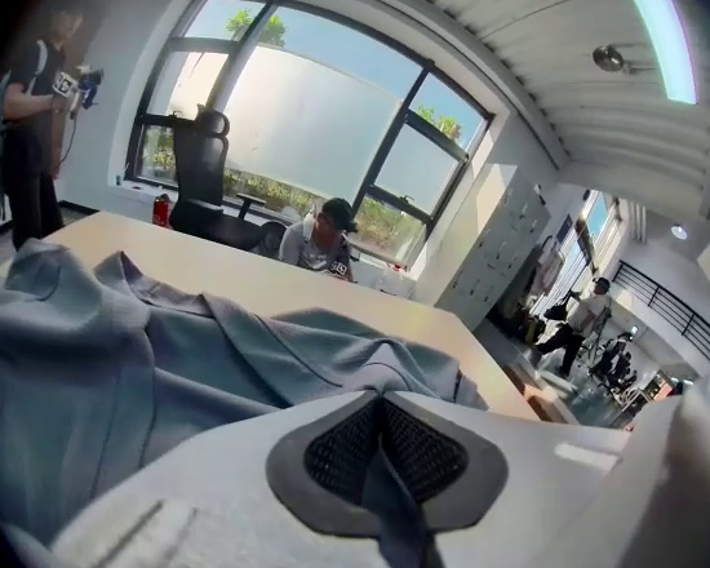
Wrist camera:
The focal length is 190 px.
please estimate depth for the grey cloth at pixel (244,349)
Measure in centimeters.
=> 15 cm
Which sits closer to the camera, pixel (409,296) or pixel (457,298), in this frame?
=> pixel (457,298)
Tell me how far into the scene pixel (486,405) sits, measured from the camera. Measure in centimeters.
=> 23 cm
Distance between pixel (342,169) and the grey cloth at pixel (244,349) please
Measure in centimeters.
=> 199 cm
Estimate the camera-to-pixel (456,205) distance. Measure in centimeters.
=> 181 cm
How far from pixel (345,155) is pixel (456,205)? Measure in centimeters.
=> 122 cm
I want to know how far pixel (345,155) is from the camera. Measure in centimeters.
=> 171 cm
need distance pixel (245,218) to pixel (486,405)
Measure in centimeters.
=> 195 cm
